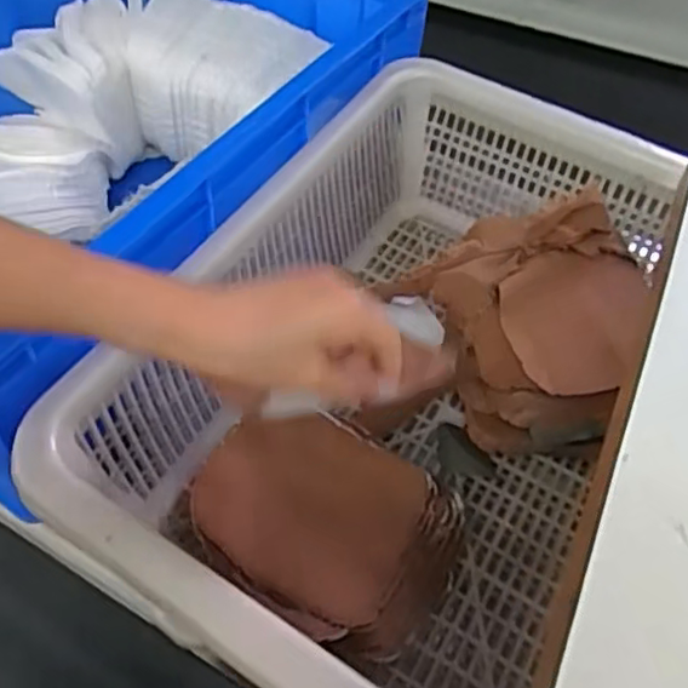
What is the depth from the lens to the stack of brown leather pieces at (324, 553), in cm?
49.5
